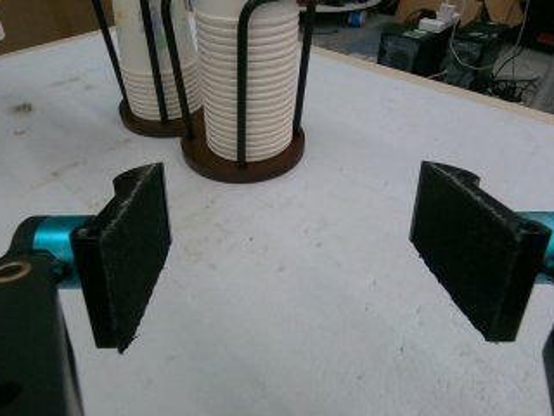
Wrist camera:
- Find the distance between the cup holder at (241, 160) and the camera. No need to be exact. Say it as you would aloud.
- two hundred eighty-seven millimetres
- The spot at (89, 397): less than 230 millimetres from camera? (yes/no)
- yes
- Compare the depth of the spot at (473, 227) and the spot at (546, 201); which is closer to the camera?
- the spot at (473, 227)
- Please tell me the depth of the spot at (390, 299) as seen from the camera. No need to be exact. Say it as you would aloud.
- two hundred sixteen millimetres
